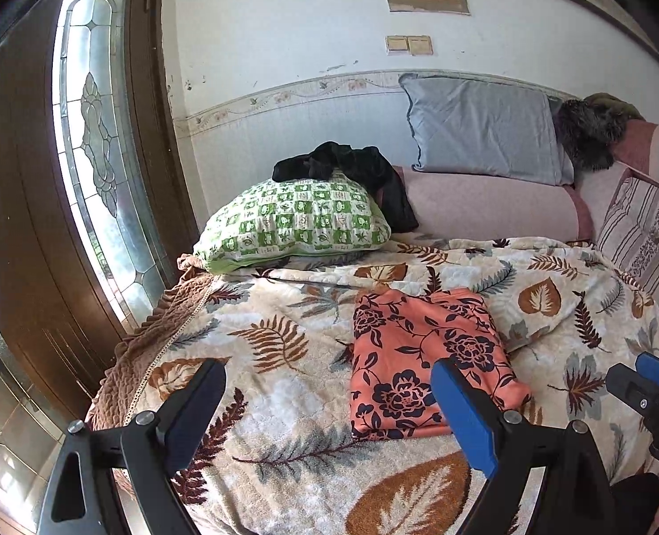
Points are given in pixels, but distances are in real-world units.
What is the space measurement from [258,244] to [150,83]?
97.3cm

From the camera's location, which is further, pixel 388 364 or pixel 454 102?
pixel 454 102

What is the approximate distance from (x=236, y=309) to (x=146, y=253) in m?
0.645

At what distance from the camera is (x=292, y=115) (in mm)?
965

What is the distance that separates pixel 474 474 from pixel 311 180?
2.451 feet

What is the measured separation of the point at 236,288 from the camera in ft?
2.157

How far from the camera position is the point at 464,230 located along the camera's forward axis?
731mm

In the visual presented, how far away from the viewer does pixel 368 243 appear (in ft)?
2.231

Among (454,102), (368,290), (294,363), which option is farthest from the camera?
(454,102)

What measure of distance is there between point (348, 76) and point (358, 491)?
1.162m

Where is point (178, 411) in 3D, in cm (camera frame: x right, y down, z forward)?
(-4.9, 4.6, 6.9)

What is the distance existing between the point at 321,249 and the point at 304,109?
2.099 ft

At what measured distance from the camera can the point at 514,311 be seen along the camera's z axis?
46.8cm

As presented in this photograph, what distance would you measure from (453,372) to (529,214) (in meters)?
0.846

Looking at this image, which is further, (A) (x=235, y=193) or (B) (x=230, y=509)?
(A) (x=235, y=193)

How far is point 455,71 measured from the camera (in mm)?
745

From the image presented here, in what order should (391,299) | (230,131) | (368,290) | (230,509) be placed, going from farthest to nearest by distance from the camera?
(230,131), (368,290), (391,299), (230,509)

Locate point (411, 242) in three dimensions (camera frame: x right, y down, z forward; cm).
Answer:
(23.4, -7.4, 75.4)

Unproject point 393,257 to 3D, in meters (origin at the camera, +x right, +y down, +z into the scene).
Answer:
(0.172, -0.028, 0.716)

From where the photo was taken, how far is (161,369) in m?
0.407

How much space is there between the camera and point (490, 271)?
0.591 meters

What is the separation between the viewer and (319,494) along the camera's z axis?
0.225 meters

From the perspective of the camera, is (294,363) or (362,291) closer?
(294,363)
